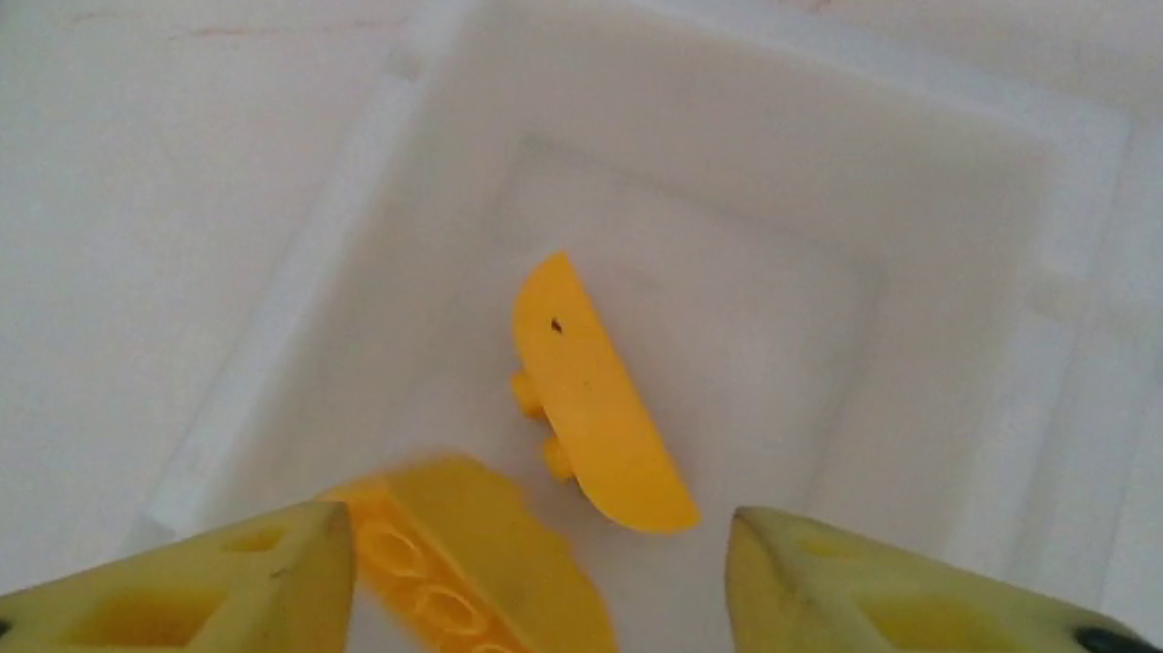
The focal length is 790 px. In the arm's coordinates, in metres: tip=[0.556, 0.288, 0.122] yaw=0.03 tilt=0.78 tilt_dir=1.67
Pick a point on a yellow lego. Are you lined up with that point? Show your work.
Yellow lego: at (572, 383)
Going straight down, the gripper lands at: (566, 527)
Offset right in the image ~ 0.002 m
Offset up in the image ~ 0.029 m
Image right, in the arm's axes = (cos(yaw), sin(yaw)) = (cos(0.03), sin(0.03)) = (1.000, 0.030)
Image up, in the arm's axes = (-sin(yaw), cos(yaw)) = (-0.030, 1.000)
Move = offset right * image right + offset up * image up = 0.002 * (1.000, 0.030) + 0.029 * (-0.030, 1.000) = (0.001, 0.029) m
Target = tip + move = (0.556, 0.288) + (0.001, 0.029) = (0.557, 0.317) m
Length of the move = sqrt(0.001**2 + 0.029**2) = 0.029 m
Lined up (within 0.02 m)? 0.029 >= 0.02, so no
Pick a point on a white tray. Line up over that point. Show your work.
White tray: at (879, 303)
Going straight down, the gripper lands at: (566, 527)
Offset right in the image ~ 0.079 m
Offset up in the image ~ 0.054 m
Image right, in the arm's axes = (cos(yaw), sin(yaw)) = (cos(0.03), sin(0.03)) = (1.000, 0.030)
Image up, in the arm's axes = (-sin(yaw), cos(yaw)) = (-0.030, 1.000)
Move = offset right * image right + offset up * image up = 0.079 * (1.000, 0.030) + 0.054 * (-0.030, 1.000) = (0.077, 0.056) m
Target = tip + move = (0.556, 0.288) + (0.077, 0.056) = (0.633, 0.344) m
Length of the move = sqrt(0.077**2 + 0.056**2) = 0.095 m
Lined up before the move (within 0.02 m)? 0.095 >= 0.02, so no
